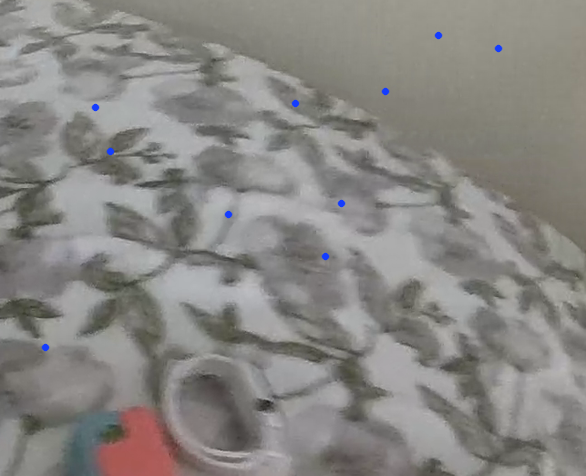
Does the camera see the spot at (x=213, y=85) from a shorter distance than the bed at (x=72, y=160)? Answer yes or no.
No.
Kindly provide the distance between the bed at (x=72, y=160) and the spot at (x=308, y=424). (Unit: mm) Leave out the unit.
215
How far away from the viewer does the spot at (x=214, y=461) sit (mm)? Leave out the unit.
223
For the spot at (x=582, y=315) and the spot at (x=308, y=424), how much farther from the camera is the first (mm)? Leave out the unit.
143
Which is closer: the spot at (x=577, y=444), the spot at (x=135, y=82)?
spot at (x=577, y=444)
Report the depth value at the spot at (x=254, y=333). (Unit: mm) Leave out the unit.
291
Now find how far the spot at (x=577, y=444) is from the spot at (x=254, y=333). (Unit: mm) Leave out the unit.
227
